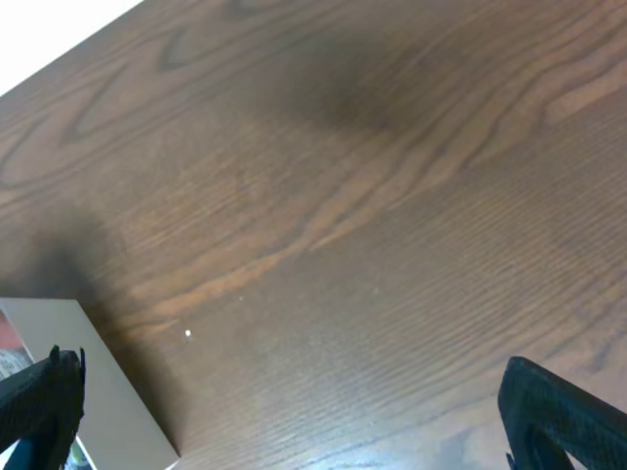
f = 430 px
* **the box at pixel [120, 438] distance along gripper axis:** 166 mm
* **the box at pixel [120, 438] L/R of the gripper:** left
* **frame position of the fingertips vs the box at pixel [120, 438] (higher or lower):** higher
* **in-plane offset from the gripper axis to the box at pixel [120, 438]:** left: 137 mm; down: 219 mm
